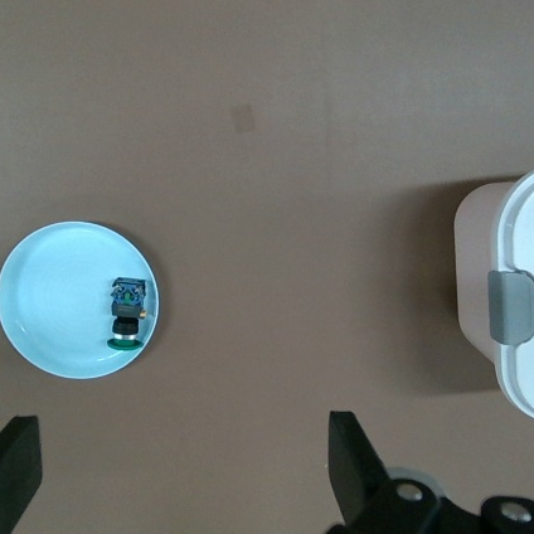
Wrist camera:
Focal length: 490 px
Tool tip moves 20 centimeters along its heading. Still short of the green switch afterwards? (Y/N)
Y

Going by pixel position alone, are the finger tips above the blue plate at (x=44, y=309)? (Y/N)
N

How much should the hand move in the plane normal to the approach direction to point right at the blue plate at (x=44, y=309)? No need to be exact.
19 centimeters left, 6 centimeters down

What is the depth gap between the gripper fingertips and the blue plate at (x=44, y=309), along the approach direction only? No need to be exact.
40 centimeters

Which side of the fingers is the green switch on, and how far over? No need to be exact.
9 centimeters left

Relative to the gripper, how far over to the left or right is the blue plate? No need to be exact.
19 centimeters left

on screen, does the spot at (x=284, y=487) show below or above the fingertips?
below

